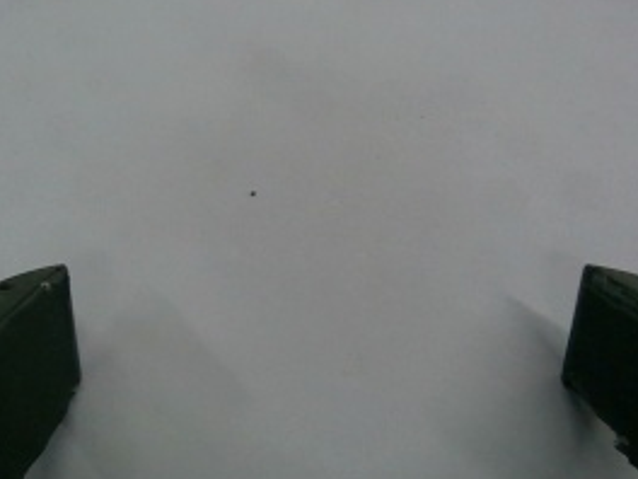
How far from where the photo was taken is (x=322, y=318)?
10.4 centimetres

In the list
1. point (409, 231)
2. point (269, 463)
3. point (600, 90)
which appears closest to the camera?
point (269, 463)

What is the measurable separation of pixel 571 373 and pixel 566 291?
0.019m

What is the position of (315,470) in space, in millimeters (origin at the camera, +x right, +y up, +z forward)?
(-1, -40, 91)

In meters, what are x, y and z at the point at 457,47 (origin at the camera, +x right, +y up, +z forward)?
(0.035, 0.050, 0.140)

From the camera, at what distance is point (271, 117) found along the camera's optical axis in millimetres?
126

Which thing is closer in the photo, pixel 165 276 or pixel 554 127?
pixel 165 276

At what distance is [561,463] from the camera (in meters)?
0.095

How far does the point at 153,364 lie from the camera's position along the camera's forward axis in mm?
97

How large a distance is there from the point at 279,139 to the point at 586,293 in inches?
2.81

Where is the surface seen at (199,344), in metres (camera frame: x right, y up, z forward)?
(-0.023, -0.020, 0.099)

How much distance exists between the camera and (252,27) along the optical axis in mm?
139

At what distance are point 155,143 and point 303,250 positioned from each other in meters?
0.043

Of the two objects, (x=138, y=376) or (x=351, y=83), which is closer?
(x=138, y=376)

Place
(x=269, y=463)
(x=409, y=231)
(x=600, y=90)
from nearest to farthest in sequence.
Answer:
(x=269, y=463)
(x=409, y=231)
(x=600, y=90)

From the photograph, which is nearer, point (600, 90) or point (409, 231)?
point (409, 231)

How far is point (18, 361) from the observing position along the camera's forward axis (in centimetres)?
6.6

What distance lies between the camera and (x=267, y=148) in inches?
4.78

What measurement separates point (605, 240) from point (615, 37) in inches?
2.47

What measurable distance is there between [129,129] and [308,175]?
4.4 centimetres

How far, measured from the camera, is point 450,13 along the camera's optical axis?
0.146 metres

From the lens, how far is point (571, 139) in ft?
0.423

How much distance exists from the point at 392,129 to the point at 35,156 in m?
0.083
